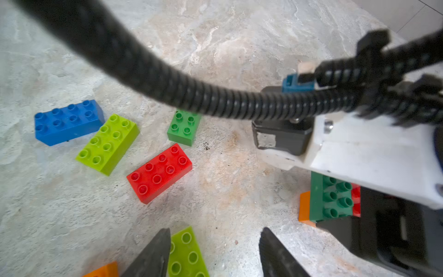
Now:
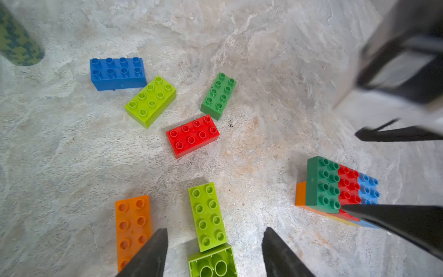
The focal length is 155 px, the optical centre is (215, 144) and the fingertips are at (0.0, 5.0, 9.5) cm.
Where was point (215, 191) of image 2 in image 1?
[196, 236]
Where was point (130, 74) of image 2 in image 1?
[81, 120]
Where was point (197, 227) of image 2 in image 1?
out of view
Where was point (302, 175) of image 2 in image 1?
[302, 186]
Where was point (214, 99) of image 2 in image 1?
[181, 124]
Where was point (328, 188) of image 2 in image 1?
[337, 198]
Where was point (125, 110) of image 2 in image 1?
[79, 161]
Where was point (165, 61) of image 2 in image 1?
[125, 95]
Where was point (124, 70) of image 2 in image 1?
[73, 117]
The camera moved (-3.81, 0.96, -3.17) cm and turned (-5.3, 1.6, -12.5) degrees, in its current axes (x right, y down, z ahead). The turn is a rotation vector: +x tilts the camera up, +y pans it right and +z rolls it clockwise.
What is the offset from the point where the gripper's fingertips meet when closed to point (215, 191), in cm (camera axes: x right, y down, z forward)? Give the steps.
In image 1: (196, 236)
Lens distortion: small
Corrected for the turn = (196, 236) rotated by (5.3, -1.6, 12.5) degrees = (175, 212)
Parallax in x = 175 - 215 = -40 px
Pixels from centre = 175 - 215 = -40 px
Depth = (focal length * move right - pixels from centre * move ahead) / parallax = (155 * (-3.81) - (-40) * (-3.17)) / (-40) = (-590.55 - 126.8) / (-40) = -717.35 / (-40) = 17.9 cm
Right of the camera ≈ 0.0 cm
Down from the camera ≈ 5.0 cm
From the fingertips = (right, down, depth) - fingertips = (0.0, 5.0, 17.9) - (0.0, 5.0, 9.5) = (0.0, 0.0, 8.4) cm
Would the fingertips close on that exact spot? no
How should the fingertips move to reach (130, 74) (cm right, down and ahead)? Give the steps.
In image 1: (81, 120)
Lens distortion: small
Corrected for the turn = (81, 120) rotated by (5.3, -1.6, 12.5) degrees = (80, 74)
Parallax in x = 80 - 130 = -50 px
Pixels from centre = 80 - 215 = -135 px
Depth = (focal length * move right - pixels from centre * move ahead) / parallax = (155 * (-3.81) - (-135) * (-3.17)) / (-50) = (-590.55 - 427.95) / (-50) = -1018.5 / (-50) = 20.4 cm
Right of the camera ≈ -11.3 cm
Down from the camera ≈ -8.7 cm
From the fingertips = (right, down, depth) - fingertips = (-11.3, -8.7, 20.4) - (0.0, 5.0, 9.5) = (-11.3, -13.7, 10.9) cm
Would the fingertips close on that exact spot? no
